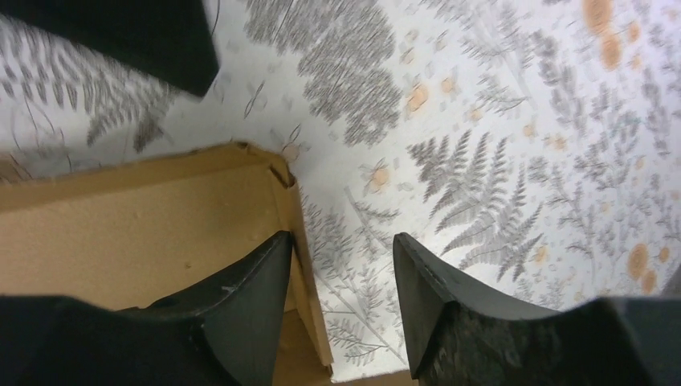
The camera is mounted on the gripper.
1. How big is the gap between the gripper tips and the box at [121, 232]?
approx 3.6 inches
2. Tell me how far the end effector's fingertips are from the cloth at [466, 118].
roughly 5.9 inches
